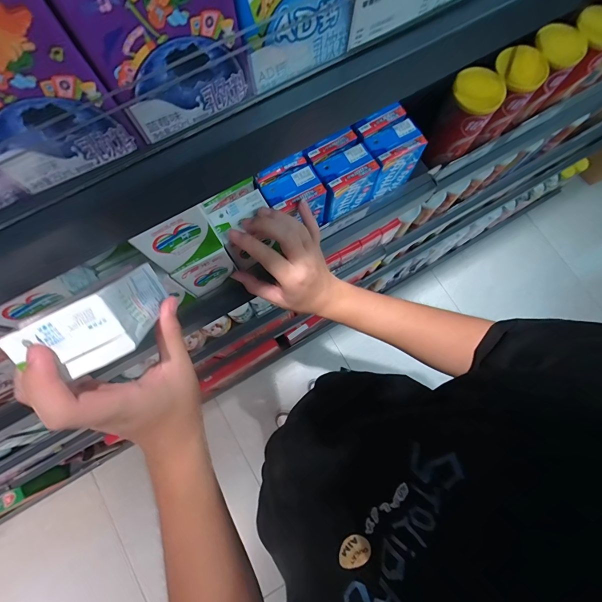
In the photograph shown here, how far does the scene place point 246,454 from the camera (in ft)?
4.69

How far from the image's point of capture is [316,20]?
155mm

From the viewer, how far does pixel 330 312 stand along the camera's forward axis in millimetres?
398

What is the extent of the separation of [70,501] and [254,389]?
1.18 m

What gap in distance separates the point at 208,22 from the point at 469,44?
274 millimetres

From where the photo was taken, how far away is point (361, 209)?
1.404 ft

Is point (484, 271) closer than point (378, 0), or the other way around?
point (378, 0)

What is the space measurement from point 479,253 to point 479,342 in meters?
1.42

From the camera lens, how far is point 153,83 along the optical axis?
14.3 centimetres

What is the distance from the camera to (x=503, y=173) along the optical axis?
2.613ft

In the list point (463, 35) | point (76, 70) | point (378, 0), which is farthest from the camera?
point (463, 35)

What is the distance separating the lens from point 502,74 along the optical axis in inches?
15.62

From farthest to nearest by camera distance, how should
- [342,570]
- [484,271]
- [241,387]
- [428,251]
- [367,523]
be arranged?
[484,271] > [241,387] > [428,251] > [367,523] > [342,570]

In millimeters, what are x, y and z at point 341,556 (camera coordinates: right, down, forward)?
(31, 196, 242)

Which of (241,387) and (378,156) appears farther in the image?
(241,387)

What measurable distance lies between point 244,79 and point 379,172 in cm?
24.3

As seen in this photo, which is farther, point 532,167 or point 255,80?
point 532,167

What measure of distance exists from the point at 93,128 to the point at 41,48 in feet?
0.12

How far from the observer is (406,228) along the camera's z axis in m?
0.75

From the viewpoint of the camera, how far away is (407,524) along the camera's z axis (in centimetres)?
22.9

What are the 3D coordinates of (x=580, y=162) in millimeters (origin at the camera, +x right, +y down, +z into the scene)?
(1208, -598, 1364)

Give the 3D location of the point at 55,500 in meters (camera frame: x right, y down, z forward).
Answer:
(-1.250, 1.013, 1.603)

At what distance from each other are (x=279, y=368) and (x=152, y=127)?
1.40m
